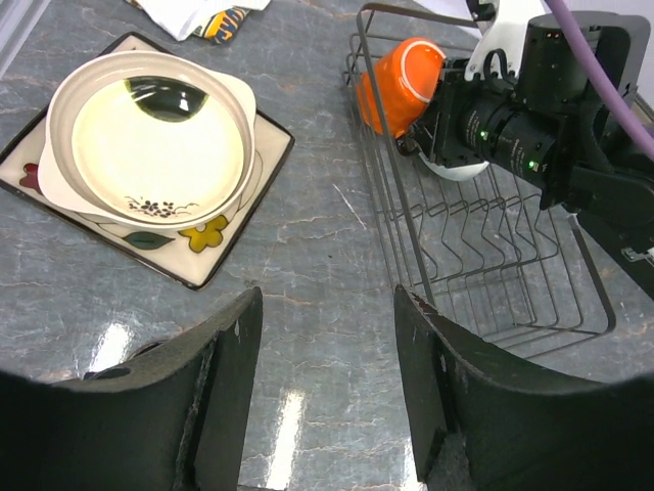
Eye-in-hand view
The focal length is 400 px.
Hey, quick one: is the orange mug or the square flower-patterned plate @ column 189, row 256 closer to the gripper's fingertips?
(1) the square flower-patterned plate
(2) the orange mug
(1) the square flower-patterned plate

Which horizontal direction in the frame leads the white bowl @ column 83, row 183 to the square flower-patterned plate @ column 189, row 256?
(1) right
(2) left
(1) right

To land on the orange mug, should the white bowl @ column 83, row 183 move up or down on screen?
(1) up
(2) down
(1) up

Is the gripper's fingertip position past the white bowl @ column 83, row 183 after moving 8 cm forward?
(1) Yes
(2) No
(2) No

